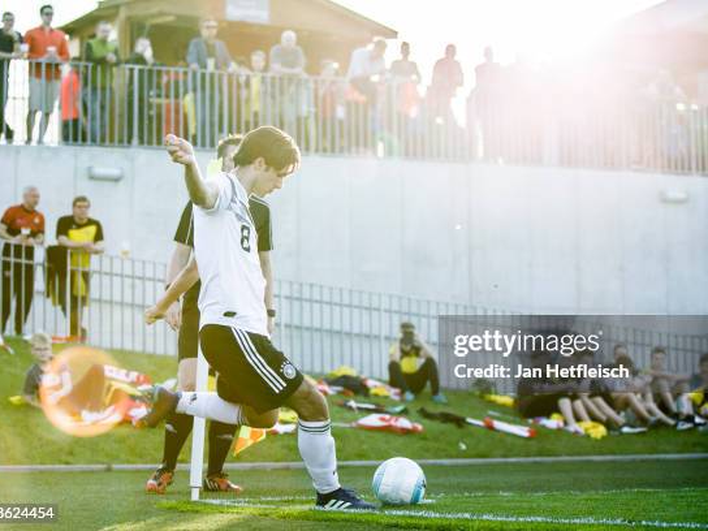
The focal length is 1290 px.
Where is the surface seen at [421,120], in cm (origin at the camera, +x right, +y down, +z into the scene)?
(114, -247, 2201)

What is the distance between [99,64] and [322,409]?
551 inches

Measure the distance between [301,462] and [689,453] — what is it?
18.9 feet

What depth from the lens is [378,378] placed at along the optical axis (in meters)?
20.9

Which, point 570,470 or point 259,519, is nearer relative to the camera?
point 259,519

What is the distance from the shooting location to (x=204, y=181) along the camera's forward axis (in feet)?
22.2

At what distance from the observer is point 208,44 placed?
68.6 ft

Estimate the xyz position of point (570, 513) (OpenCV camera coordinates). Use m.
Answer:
(1.27, 1.46, 7.59)

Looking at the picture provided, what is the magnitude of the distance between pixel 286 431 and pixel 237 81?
7.80m

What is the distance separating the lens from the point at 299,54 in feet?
70.4

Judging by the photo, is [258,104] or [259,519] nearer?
[259,519]

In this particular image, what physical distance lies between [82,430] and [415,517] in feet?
26.3

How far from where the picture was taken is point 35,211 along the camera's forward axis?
17936 mm

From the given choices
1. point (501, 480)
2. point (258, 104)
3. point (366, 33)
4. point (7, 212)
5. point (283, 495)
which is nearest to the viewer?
point (283, 495)

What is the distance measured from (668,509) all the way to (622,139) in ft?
53.5

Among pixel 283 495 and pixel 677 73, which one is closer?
pixel 283 495

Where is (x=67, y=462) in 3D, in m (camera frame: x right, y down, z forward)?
(-2.94, 2.02, 13.29)

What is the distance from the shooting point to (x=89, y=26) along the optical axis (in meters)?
24.6

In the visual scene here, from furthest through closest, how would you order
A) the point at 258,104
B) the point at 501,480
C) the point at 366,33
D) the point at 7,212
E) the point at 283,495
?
the point at 366,33, the point at 258,104, the point at 7,212, the point at 501,480, the point at 283,495

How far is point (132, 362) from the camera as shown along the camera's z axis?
58.0 feet

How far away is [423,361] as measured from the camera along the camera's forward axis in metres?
18.8

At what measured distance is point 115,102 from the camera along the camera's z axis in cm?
2045

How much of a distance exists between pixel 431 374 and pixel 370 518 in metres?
11.7
